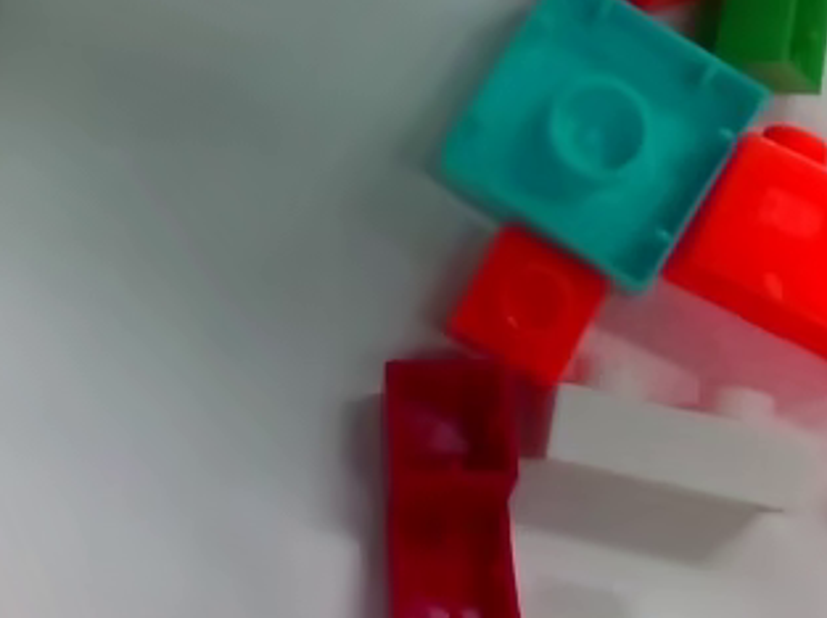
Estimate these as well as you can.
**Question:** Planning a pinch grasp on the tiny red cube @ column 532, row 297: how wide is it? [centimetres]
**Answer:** 1.5 cm

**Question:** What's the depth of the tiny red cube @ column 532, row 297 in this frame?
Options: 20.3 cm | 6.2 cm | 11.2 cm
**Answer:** 20.3 cm

